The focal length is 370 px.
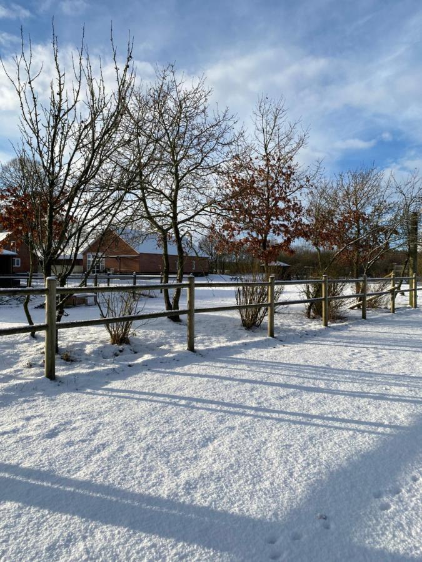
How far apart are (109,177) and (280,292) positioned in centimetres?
540

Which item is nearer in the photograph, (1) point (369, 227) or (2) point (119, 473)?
(2) point (119, 473)

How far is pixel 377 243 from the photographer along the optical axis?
14992 millimetres

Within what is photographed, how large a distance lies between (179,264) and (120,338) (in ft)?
14.2

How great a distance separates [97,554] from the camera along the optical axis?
1.88 meters

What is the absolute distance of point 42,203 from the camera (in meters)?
7.03

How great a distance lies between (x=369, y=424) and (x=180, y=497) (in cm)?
201

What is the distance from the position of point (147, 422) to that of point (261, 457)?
1.14 metres

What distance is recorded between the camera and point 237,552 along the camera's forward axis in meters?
1.91

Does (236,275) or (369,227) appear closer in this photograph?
(236,275)

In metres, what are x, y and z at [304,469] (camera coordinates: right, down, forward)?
(0.67, 1.36, 2.69)

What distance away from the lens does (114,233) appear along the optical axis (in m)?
8.55

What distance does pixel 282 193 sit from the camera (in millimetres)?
11508

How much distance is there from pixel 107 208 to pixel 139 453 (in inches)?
172

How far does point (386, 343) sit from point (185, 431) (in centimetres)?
553

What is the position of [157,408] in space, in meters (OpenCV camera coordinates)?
(-0.54, 1.30, 3.79)

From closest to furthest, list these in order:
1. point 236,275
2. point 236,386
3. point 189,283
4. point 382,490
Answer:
point 382,490 < point 236,386 < point 189,283 < point 236,275

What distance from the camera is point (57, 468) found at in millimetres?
2656

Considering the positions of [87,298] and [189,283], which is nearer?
[189,283]

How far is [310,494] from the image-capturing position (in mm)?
2396

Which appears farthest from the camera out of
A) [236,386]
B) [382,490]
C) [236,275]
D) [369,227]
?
[369,227]

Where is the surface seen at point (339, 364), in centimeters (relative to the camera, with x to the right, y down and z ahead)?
(195, 127, 568)

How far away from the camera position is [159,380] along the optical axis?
473 cm
